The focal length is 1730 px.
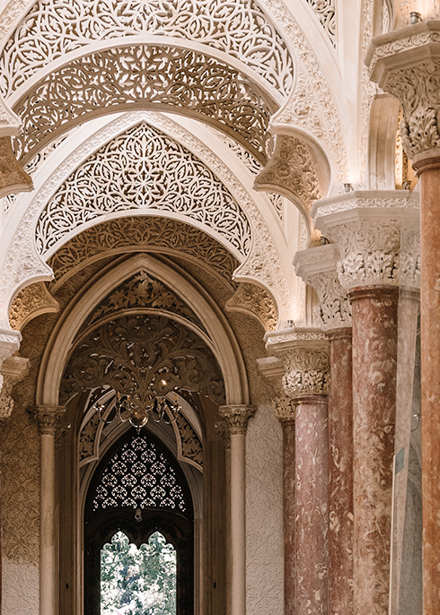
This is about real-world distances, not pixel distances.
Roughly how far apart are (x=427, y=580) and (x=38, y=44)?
7010mm

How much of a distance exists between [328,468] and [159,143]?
4.29m

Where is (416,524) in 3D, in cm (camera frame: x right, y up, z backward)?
(136, -150, -1199)

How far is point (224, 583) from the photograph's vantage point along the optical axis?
24.2m

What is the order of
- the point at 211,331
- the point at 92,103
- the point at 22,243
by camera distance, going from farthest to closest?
the point at 211,331 > the point at 22,243 > the point at 92,103

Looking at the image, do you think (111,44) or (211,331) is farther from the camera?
(211,331)

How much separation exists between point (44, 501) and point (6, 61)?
31.9ft

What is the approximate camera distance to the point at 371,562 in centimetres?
1342

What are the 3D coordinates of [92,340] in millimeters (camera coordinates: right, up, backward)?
(-1833, -473, -24862)

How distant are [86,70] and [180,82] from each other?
103 cm

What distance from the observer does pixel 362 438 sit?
13415mm

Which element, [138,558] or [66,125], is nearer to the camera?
[66,125]

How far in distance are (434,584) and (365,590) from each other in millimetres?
3454

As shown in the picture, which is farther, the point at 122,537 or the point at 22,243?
the point at 122,537

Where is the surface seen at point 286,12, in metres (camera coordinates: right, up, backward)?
(0.56, 2.51, -14.85)

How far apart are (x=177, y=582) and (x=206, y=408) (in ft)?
33.8

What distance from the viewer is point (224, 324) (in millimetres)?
24133

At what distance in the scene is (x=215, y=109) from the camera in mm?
16961

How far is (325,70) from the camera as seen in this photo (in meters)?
14.8

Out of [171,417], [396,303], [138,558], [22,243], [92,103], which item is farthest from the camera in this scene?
[138,558]

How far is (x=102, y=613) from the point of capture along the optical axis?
125 ft

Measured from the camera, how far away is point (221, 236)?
20.3m

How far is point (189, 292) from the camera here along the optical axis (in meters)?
24.1
